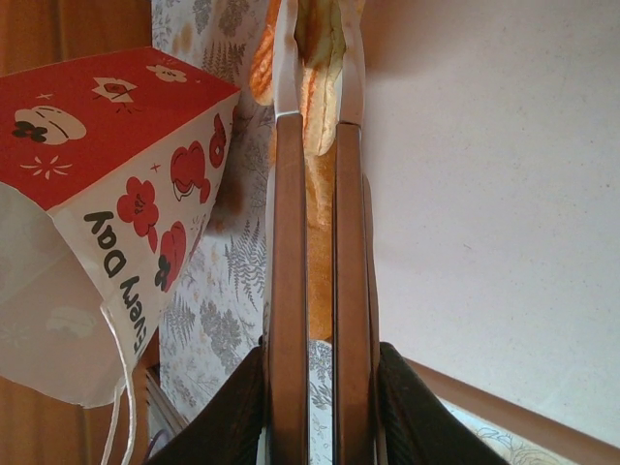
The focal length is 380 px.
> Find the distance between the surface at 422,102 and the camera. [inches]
9.0 in
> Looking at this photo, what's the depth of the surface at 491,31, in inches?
7.6 in
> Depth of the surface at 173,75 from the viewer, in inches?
13.9 in
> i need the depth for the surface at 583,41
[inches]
6.5 in
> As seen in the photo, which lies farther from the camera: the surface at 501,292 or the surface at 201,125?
the surface at 201,125
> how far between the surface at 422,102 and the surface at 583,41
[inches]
3.3 in
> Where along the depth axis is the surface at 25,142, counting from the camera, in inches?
8.6 in
